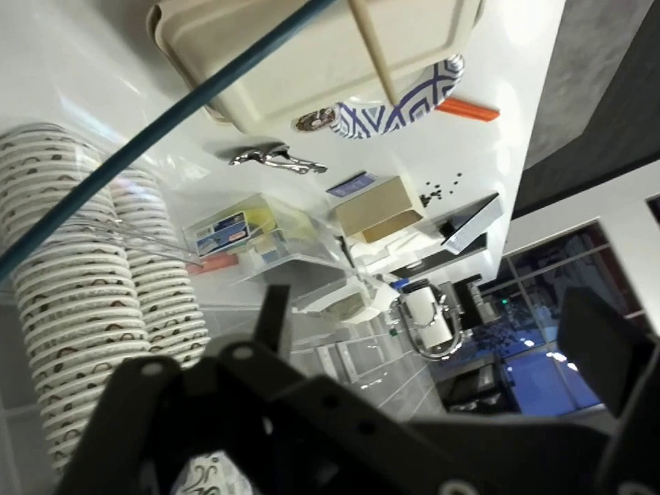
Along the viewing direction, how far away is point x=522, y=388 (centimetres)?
around 572.7 centimetres
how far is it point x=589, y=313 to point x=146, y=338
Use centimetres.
around 35.8 centimetres
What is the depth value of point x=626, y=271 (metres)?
around 5.265 metres
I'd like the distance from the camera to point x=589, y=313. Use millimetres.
around 144 millimetres
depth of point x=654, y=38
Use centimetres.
around 269.0 centimetres
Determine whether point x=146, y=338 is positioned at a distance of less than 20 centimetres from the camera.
no
